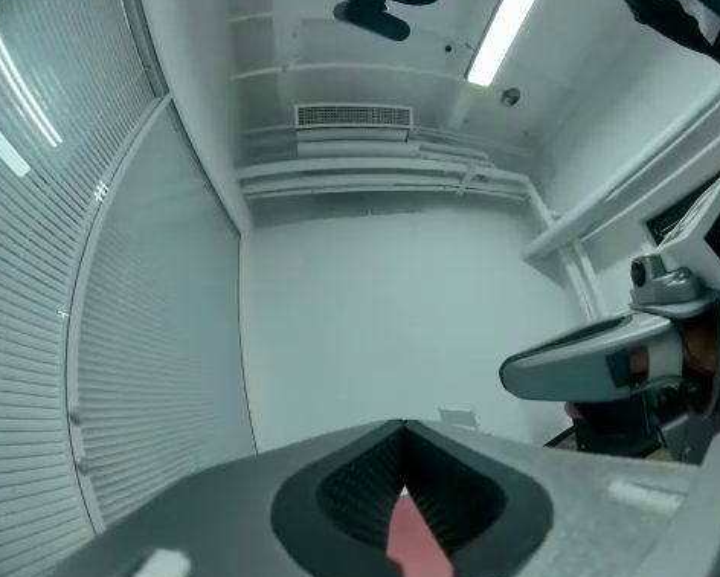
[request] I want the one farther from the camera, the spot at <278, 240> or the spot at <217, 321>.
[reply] The spot at <278, 240>.
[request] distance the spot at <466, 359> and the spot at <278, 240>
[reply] 1.76 meters.
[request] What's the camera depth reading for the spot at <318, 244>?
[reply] 1.85 meters.
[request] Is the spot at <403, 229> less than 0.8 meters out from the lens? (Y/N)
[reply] N.
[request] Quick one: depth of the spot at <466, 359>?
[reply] 1.60 meters.
